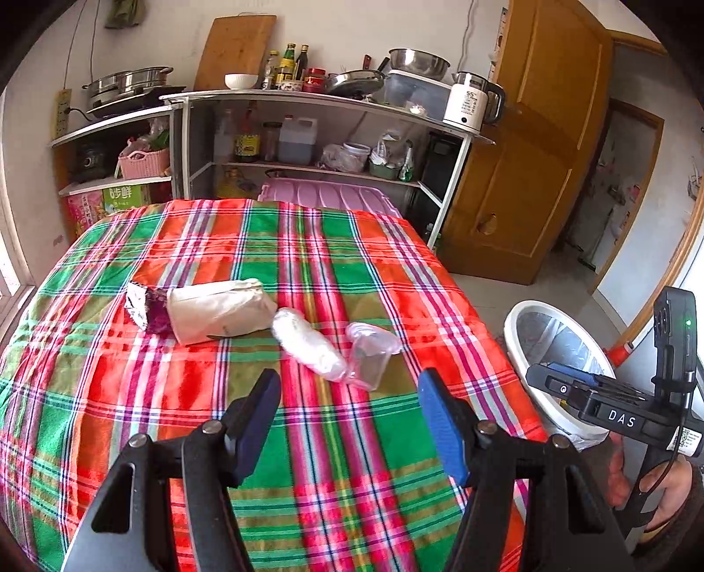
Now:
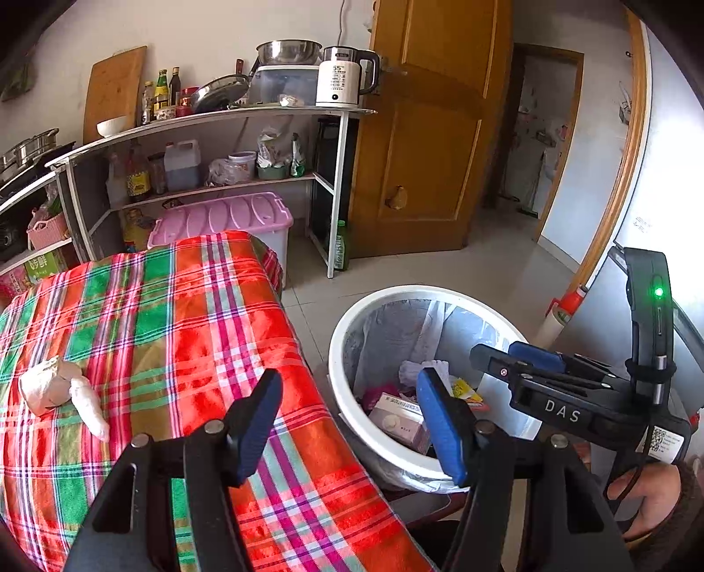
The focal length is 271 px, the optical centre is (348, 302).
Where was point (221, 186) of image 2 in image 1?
[332, 170]
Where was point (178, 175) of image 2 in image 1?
[291, 149]
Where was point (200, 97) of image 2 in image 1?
[338, 82]
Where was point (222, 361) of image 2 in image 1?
[442, 325]
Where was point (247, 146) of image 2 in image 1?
[361, 140]
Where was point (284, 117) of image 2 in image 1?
[406, 123]
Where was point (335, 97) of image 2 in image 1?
[464, 120]
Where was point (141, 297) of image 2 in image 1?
[329, 250]
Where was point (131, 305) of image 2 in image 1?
[321, 254]
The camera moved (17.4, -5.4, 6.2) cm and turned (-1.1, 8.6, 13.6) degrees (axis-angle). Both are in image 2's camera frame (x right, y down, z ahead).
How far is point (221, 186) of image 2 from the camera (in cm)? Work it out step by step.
In image 1: (332, 170)
Lens distortion: too large to triangulate
Depth by eye ≈ 97.3 cm
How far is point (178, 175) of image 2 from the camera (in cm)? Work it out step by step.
In image 1: (291, 149)
Lens distortion: too large to triangulate
Depth by eye ≈ 87.6 cm
